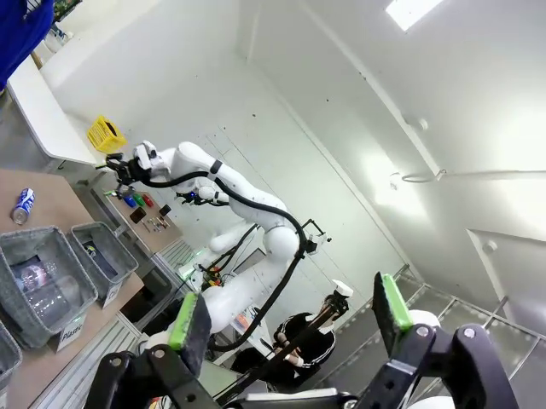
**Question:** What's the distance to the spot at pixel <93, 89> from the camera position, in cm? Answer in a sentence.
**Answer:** From the viewpoint of this photo, the spot at pixel <93, 89> is 204.0cm away.

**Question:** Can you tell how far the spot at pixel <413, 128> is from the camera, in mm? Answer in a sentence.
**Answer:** In camera coordinates, the spot at pixel <413, 128> has a depth of 1985mm.

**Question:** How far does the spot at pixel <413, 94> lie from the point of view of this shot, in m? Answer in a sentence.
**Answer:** The spot at pixel <413, 94> lies at roughly 1.731m from the camera.

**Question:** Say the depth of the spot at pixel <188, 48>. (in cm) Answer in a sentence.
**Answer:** In this image, the depth of the spot at pixel <188, 48> is roughly 265.3cm.

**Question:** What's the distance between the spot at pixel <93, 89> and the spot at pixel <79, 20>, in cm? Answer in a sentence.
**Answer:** As the crow flies, the spot at pixel <93, 89> to the spot at pixel <79, 20> is 86.4cm.

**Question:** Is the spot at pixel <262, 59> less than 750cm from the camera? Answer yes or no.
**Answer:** yes

